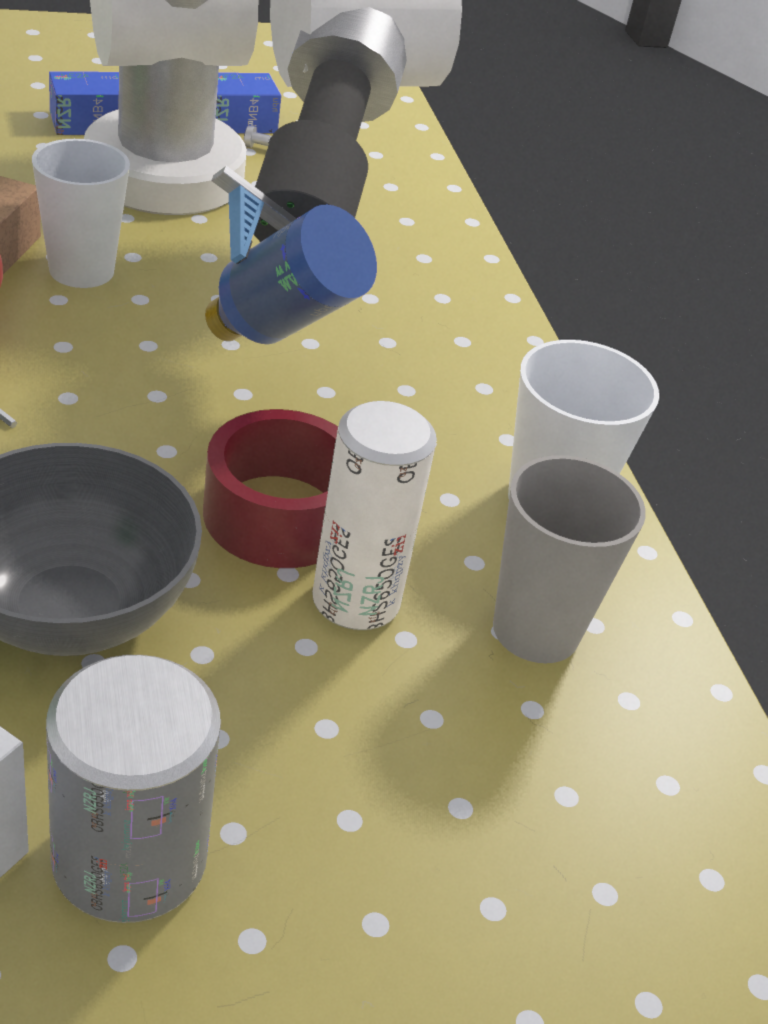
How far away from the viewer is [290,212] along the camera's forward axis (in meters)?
0.863

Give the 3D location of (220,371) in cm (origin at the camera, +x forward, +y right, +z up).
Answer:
(95.0, -11.7, 10.0)

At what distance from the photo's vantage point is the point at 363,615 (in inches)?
30.23

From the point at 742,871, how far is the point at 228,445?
0.386 meters

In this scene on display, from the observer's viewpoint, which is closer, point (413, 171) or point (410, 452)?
point (410, 452)

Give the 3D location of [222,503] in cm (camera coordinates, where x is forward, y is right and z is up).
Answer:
(79.5, -9.6, 0.5)

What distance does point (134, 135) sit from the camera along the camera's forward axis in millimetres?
1087

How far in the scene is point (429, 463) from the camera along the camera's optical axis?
712 mm

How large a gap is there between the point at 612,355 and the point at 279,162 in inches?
9.79

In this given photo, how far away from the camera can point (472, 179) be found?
2.884 m

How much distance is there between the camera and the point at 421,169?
122.7 cm

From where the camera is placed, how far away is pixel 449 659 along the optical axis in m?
0.774

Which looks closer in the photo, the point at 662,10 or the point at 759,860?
the point at 759,860

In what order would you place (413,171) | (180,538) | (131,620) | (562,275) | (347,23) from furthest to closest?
(562,275), (413,171), (347,23), (180,538), (131,620)

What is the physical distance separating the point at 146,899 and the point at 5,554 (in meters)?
0.247

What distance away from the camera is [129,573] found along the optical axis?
2.557ft

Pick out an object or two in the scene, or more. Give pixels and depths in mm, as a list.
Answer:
- cup (583, 394): 880 mm

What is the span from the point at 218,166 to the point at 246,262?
0.307 metres
